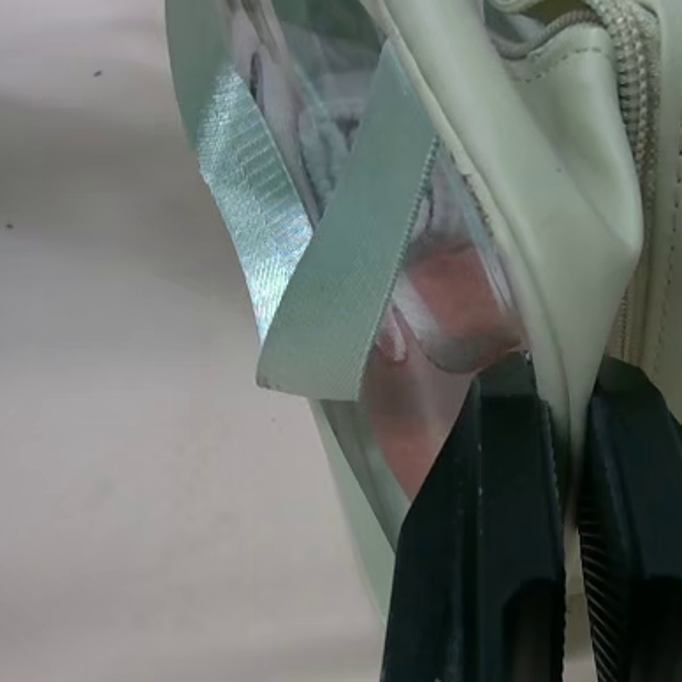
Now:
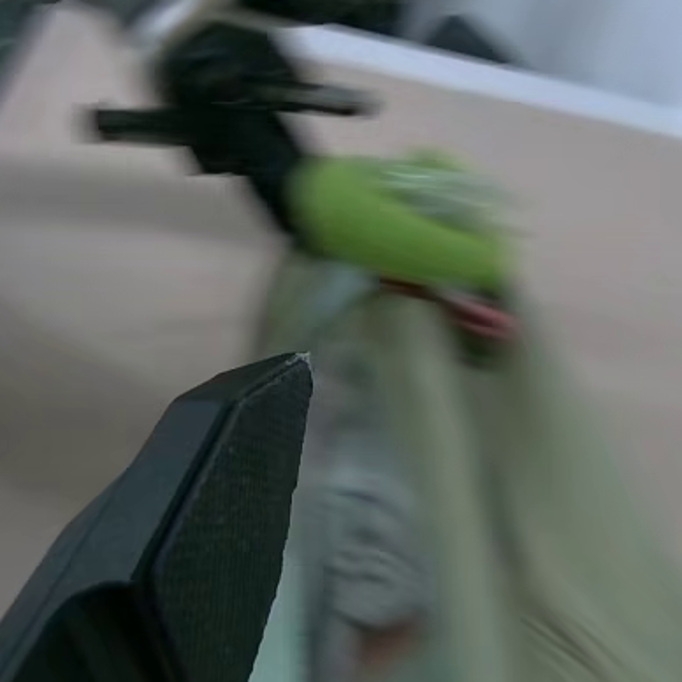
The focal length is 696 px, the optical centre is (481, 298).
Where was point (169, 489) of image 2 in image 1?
on the gripper
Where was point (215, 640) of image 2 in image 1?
on the gripper
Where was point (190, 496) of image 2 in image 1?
on the gripper
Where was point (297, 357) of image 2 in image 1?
on the gripper
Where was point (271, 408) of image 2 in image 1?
on the gripper
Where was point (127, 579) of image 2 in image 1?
on the gripper
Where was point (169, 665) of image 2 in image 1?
on the gripper
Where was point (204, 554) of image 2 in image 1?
on the gripper
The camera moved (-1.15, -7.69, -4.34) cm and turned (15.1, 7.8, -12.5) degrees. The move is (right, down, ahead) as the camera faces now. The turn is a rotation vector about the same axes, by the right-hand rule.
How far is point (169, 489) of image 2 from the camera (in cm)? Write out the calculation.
In image 1: it moves with the camera, so can't triangulate
Estimated depth ~ 6.4 cm
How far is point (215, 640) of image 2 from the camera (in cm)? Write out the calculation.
In image 1: it moves with the camera, so can't triangulate
Estimated depth ~ 6.8 cm
